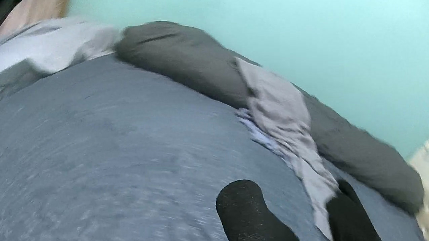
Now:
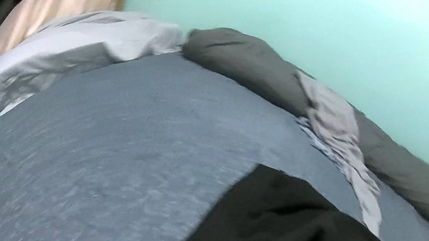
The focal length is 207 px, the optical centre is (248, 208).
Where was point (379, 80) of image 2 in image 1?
[333, 61]
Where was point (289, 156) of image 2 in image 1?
[218, 158]
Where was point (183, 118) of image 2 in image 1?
[93, 133]
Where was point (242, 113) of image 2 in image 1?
[167, 113]
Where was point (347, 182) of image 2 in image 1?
[296, 178]
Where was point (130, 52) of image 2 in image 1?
[59, 62]
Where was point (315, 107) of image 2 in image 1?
[256, 95]
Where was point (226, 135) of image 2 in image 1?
[139, 146]
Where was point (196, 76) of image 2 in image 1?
[124, 79]
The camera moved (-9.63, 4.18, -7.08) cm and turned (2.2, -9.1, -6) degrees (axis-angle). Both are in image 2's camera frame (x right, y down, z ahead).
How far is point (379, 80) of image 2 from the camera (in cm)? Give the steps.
In image 1: (333, 61)
Lens distortion: too large to triangulate
Depth ≈ 83.7 cm
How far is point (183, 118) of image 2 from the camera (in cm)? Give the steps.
In image 1: (93, 133)
Lens distortion: too large to triangulate
Depth ≈ 44.6 cm
